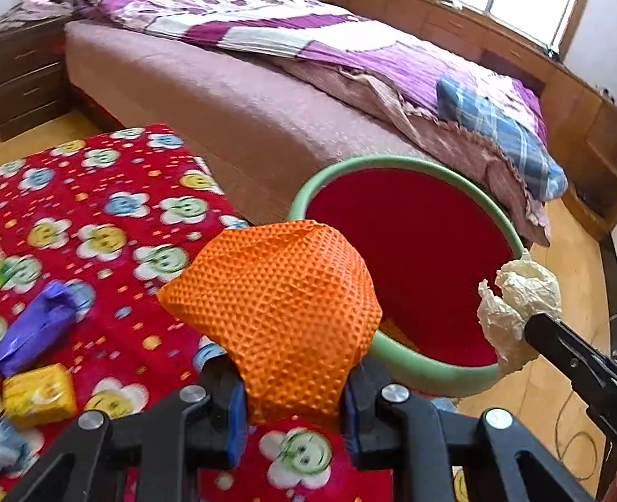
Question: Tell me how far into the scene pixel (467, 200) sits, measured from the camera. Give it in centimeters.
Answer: 34.4 centimeters or so.

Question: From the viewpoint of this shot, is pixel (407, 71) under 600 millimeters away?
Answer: no

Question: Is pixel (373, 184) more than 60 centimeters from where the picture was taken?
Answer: no

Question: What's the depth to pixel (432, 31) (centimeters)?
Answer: Approximately 228.5 centimeters.

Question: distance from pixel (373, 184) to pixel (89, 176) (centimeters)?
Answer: About 28.7 centimeters apart.

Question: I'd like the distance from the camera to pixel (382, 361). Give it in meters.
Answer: 0.193 meters, roughly.

